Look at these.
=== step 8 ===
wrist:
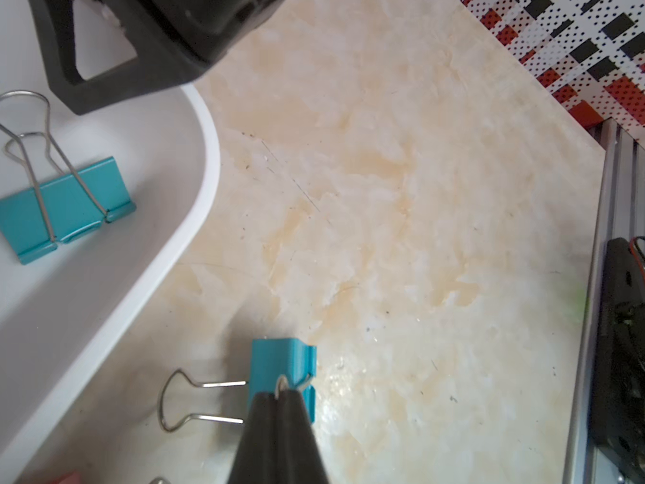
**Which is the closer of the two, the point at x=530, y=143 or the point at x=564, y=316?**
point at x=564, y=316

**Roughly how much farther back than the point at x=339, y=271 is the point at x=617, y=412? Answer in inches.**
2.5

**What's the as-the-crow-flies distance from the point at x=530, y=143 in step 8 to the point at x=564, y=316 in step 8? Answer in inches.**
6.6

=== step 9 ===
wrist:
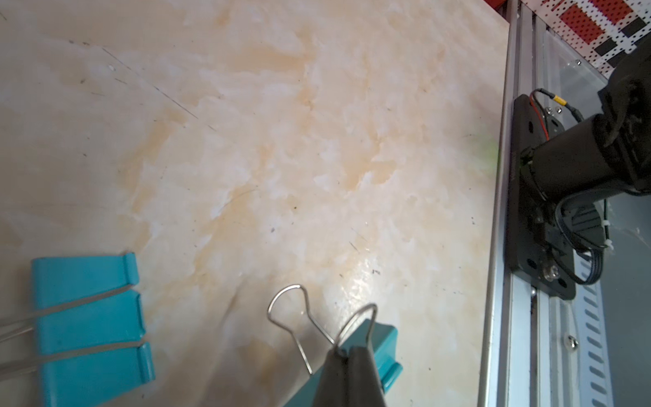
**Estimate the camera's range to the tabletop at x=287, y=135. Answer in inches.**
7.1

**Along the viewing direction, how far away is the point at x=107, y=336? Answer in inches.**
4.3

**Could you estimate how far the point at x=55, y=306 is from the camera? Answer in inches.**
4.0

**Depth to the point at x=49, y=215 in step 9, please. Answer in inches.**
5.0

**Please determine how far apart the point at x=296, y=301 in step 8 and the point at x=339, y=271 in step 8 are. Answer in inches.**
1.4

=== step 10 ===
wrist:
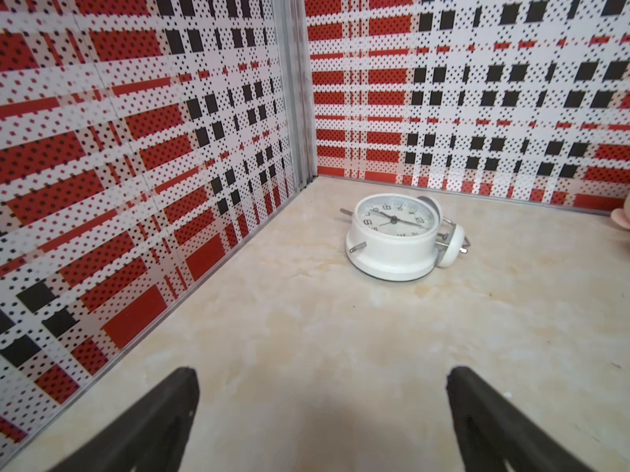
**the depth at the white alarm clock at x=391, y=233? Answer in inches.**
12.0

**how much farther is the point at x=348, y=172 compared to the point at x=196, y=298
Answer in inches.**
10.9

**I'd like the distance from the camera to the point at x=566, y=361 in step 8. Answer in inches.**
11.0

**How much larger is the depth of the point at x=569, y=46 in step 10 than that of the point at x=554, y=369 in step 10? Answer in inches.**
5.2

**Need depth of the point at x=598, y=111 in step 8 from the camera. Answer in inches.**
19.2

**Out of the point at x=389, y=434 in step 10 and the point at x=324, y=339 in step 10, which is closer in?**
point at x=389, y=434 in step 10

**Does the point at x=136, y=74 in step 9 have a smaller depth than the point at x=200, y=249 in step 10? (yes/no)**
Yes.

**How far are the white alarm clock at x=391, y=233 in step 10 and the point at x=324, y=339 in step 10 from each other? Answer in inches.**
5.3

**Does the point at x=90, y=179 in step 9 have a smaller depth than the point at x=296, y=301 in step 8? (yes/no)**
Yes.

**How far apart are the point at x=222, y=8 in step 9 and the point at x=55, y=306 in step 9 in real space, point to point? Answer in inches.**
7.3

